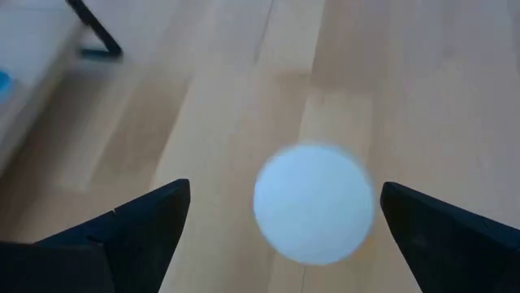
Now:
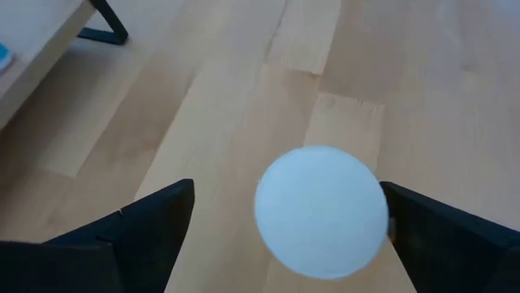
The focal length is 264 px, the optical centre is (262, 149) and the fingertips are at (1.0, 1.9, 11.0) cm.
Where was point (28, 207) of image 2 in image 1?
[45, 221]
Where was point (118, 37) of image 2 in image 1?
[111, 54]
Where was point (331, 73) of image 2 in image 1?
[320, 68]
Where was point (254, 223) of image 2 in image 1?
[254, 220]
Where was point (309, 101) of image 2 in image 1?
[301, 99]
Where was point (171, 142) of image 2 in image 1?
[172, 152]
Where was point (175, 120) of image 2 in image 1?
[174, 129]
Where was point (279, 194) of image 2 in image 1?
[276, 190]
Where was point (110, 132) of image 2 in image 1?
[113, 146]
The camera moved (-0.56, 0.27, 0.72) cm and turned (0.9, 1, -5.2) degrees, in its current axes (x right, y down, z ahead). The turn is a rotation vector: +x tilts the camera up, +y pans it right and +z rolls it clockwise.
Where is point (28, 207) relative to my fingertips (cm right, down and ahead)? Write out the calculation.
Same point in image 1: (45, 221)
Lens distortion: small
With the camera's turn undone = (45, 221) rotated by (-0.9, -1, 5.2) degrees = (30, 206)
Disparity in x = 30 − 28 = 2 px, too small to triangulate
Depth by eye ≈ 17.0 cm
Right of the camera ≈ -15.3 cm
Down from the camera ≈ 3.8 cm
From the fingertips = (right, down, depth) − fingertips = (-15.3, 3.8, 17.0) − (1.0, 1.9, 11.0) = (-16.3, 1.9, 6.0) cm
Would closing now pinch that exact spot? no
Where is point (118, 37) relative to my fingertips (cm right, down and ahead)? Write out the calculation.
Same point in image 1: (111, 54)
Lens distortion: small
With the camera's turn undone = (111, 54) rotated by (-0.9, -1, 5.2) degrees = (115, 44)
Disparity in y = 44 − 37 = 7 px, too small to triangulate
Depth by eye ≈ 22.6 cm
Right of the camera ≈ -12.5 cm
Down from the camera ≈ -9.7 cm
From the fingertips = (right, down, depth) − fingertips = (-12.5, -9.7, 22.6) − (1.0, 1.9, 11.0) = (-13.5, -11.6, 11.6) cm
Would closing now pinch that exact spot? no
